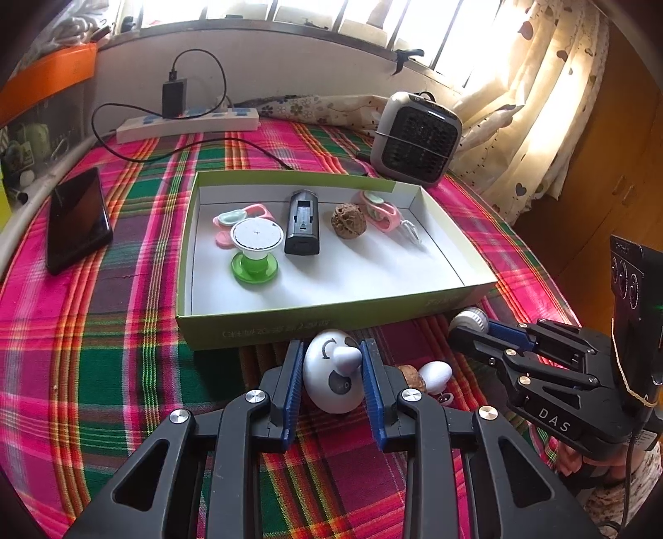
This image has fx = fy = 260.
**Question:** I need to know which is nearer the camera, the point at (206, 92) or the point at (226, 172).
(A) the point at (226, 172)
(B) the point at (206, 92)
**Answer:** (A)

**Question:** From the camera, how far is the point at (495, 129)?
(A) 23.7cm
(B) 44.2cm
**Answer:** (B)

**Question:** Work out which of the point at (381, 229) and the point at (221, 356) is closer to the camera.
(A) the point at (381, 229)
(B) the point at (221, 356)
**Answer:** (B)

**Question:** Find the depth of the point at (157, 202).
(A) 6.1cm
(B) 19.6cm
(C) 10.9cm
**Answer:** (B)

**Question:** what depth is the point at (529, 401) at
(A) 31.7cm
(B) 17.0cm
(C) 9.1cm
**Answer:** (C)

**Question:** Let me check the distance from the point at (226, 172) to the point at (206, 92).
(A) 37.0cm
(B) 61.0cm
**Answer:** (A)

